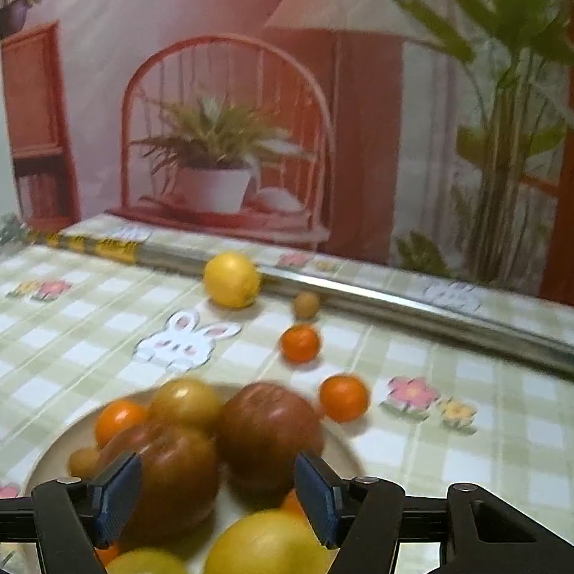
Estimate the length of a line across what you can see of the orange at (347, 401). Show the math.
Real span ≈ 3.4 cm
Endpoints: (332, 376), (357, 418)
Apparent span = sqrt((357 - 332)^2 + (418 - 376)^2) = 49 px
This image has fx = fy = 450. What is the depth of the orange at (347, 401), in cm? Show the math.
Depth = focal length * real span / apparent span = 450 * 3.4 / 49 = 31.2 cm
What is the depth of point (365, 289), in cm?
42.6
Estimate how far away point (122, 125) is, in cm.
78.6
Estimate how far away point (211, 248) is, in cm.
59.9
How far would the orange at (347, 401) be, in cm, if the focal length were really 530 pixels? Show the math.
Depth = focal length * real span / apparent span = 530 * 3.4 / 49 = 36.8 cm
